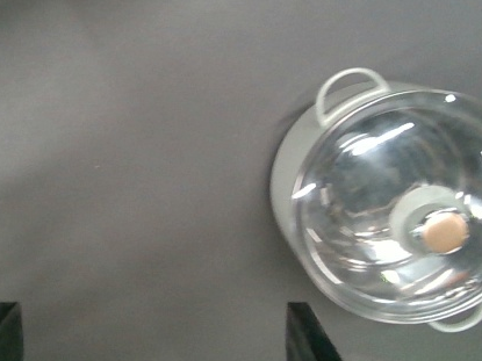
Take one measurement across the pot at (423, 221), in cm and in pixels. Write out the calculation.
Physical size ~ 23.4 cm
Opposite edges: (373, 318), (433, 90)
Apparent size = sqrt((433 - 373)**2 + (318 - 90)**2) = 236 px
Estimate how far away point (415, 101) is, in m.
0.430
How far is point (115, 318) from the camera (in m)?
0.618
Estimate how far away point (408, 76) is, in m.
0.544
